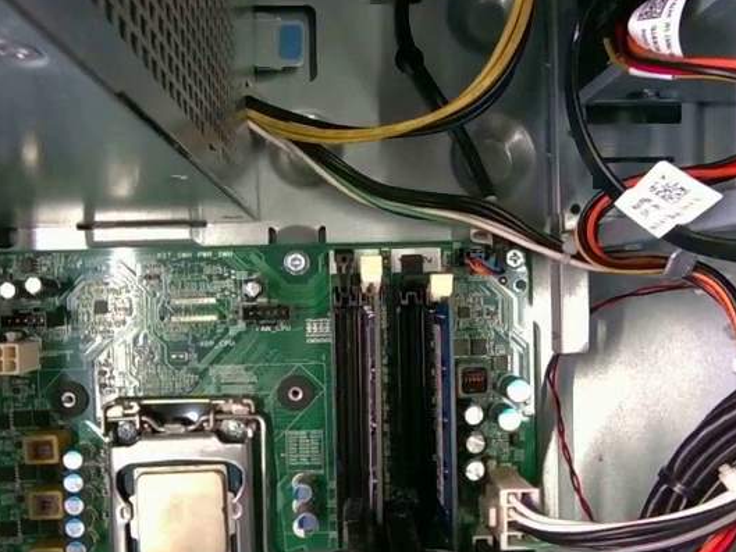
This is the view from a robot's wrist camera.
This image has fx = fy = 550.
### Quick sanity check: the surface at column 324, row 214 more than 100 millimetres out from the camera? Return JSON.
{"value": true}

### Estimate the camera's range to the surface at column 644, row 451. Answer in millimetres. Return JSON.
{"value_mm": 205}

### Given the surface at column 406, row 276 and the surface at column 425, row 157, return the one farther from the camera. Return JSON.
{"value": "surface at column 425, row 157"}

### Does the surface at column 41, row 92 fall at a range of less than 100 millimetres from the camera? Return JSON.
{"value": true}

